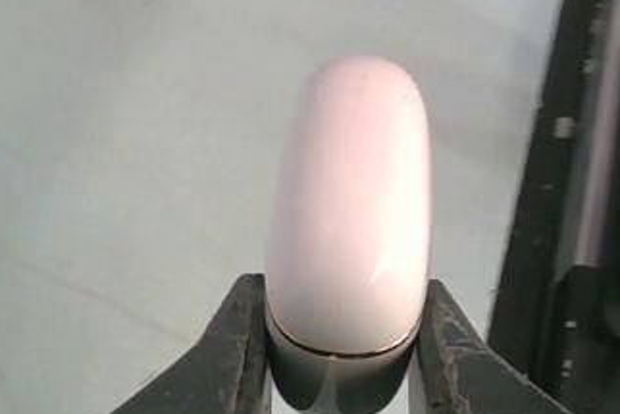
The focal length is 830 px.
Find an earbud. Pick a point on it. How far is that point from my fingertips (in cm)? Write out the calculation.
Where the fingertips would meet: at (352, 295), depth ≈ 14.9 cm
Earbud: at (345, 266), depth ≈ 10.9 cm
Ahead = object depth - fingertip depth = 10.9 - 14.9 = -4.0 cm
Right of the fingertips ≈ 0.0 cm
Down from the fingertips ≈ -0.8 cm
Total distance = sqrt(ahead^2 + right^2 + down^2) = sqrt((-4.0)^2 + 0.0^2 + (-0.8)^2) = 4.1 cm
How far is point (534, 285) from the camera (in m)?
0.368
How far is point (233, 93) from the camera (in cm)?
36.0
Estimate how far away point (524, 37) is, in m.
0.443
